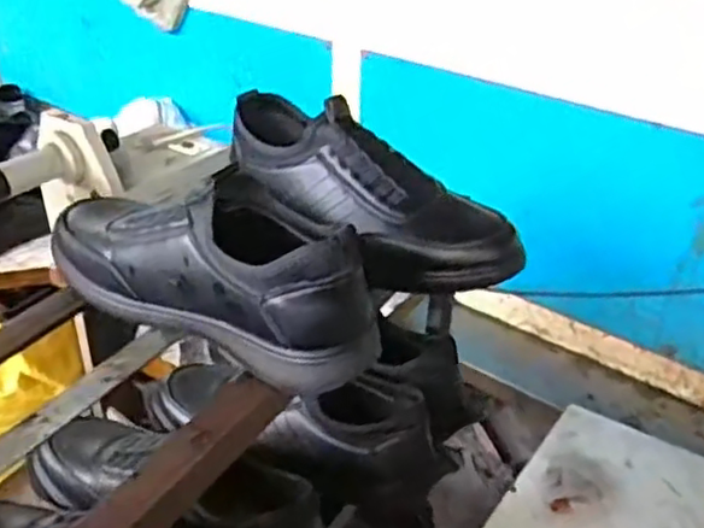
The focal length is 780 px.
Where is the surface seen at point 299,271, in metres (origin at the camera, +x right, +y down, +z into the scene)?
(-0.031, 0.005, 0.458)

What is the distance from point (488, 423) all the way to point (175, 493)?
2.08m

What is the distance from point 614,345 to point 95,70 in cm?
156.4

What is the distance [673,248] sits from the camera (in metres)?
1.30

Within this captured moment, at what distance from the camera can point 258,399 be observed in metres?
0.49

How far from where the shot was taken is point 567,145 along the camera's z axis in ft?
4.49

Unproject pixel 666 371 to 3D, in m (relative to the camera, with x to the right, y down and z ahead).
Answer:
(0.544, 0.187, 1.355)

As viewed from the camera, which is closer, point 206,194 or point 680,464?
point 206,194

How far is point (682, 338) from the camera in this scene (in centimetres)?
135.1

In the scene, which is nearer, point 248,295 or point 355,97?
point 248,295

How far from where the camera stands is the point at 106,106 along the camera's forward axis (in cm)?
218.6

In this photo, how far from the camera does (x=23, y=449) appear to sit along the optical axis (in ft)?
1.51

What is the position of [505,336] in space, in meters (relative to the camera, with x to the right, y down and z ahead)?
(0.302, 0.143, 1.532)

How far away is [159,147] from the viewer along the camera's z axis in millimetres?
1525

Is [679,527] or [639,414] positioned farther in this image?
[639,414]

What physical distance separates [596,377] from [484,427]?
1.01m

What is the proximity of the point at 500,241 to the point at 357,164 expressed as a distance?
0.13m

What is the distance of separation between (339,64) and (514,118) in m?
0.38

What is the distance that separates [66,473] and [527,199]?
104.5 centimetres

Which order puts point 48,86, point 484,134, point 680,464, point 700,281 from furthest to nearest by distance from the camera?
point 48,86
point 484,134
point 700,281
point 680,464

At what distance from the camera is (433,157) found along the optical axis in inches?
61.27

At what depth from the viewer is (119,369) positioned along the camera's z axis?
51.6 centimetres

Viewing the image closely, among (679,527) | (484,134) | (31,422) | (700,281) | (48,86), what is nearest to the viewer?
(31,422)
